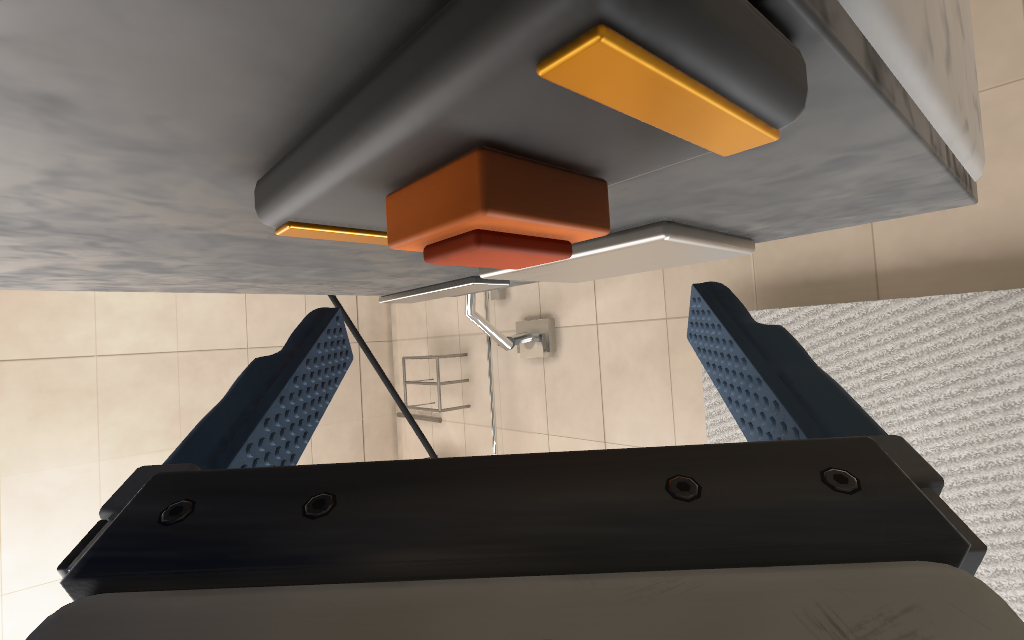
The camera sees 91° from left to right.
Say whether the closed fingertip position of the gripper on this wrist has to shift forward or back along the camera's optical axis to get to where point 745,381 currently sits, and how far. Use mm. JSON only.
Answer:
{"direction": "back", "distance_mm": 46}

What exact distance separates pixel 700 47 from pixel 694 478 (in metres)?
0.078

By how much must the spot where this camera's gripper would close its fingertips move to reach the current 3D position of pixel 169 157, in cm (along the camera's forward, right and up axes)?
(1.7, -12.4, 5.9)

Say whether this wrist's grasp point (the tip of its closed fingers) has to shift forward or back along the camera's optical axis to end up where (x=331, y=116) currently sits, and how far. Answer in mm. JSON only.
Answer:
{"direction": "back", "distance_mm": 19}

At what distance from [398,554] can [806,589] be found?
0.153 ft

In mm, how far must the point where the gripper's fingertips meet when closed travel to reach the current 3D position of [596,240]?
222

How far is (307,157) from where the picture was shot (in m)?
0.157

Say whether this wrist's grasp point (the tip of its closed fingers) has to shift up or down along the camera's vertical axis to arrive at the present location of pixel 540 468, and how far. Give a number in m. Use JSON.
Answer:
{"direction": "down", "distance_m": 0.021}

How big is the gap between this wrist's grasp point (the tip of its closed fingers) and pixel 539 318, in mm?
2010

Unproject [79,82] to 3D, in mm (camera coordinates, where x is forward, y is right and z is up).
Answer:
(130, -111, 61)

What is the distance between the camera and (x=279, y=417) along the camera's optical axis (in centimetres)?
11.9

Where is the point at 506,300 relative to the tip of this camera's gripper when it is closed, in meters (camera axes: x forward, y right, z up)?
(2.164, -0.027, 0.091)

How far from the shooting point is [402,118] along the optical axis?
119mm

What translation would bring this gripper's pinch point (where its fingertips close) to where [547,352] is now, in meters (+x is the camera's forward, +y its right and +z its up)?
(1.928, 0.146, -0.134)

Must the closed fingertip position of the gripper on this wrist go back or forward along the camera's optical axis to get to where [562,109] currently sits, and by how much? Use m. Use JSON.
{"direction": "back", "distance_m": 0.051}

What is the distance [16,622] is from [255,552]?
9.556 feet

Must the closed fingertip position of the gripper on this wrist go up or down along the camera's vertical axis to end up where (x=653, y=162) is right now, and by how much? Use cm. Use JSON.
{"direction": "up", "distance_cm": 4.8}

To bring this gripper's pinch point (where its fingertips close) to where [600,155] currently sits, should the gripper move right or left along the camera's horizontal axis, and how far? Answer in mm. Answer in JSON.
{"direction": "right", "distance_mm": 24}

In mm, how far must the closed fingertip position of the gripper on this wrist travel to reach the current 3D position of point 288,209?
93

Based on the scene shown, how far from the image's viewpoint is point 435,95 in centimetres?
10.9
